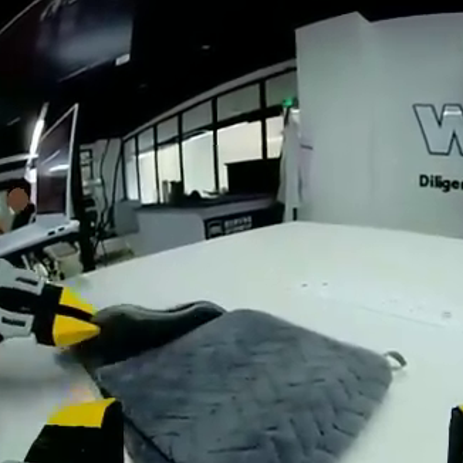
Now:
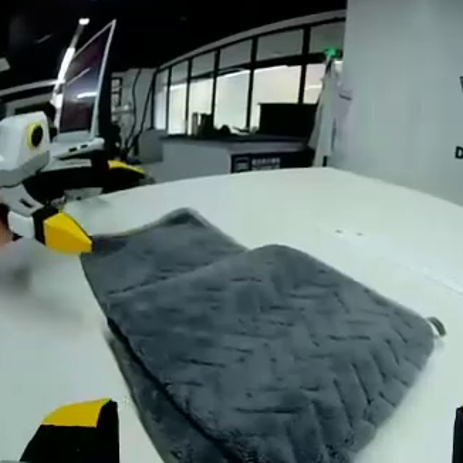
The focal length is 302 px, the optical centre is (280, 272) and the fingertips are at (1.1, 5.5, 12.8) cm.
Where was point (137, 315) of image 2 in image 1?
[124, 383]
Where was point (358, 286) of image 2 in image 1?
[315, 335]
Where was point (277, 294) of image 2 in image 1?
[241, 354]
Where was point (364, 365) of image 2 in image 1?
[317, 404]
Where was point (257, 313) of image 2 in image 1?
[224, 371]
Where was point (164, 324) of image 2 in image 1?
[147, 389]
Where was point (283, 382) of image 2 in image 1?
[247, 426]
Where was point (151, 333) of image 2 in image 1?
[136, 397]
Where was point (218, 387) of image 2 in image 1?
[193, 435]
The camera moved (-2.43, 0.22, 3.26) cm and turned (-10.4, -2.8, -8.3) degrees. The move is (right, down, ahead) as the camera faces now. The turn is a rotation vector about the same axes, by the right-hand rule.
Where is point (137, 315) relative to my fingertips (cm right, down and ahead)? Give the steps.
Same point in image 1: (124, 383)
Lens distortion: too large to triangulate
Depth by eye: about 17.9 cm
Right of the camera: about -9.3 cm
Down from the camera: about 2.8 cm
Offset = (right, down, depth) - fingertips = (-9.3, 2.8, 17.9) - (1.1, 5.5, 12.8) = (-10.4, -2.7, 5.1) cm
Is that point where the fingertips would close? no
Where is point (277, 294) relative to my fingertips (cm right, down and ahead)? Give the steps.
Same point in image 1: (241, 354)
Lens distortion: too large to triangulate
Depth by eye: about 21.4 cm
Right of the camera = (x - centre x) * depth / focal length = (277 - 280) * 21.4 / 302 = -0.2 cm
Down from the camera = (y - centre y) * depth / focal length = (294 - 272) * 21.4 / 302 = 1.6 cm
Offset = (right, down, depth) - fingertips = (-0.2, 1.6, 21.4) - (1.1, 5.5, 12.8) = (-1.3, -3.9, 8.6) cm
Is that point where the fingertips would close? no
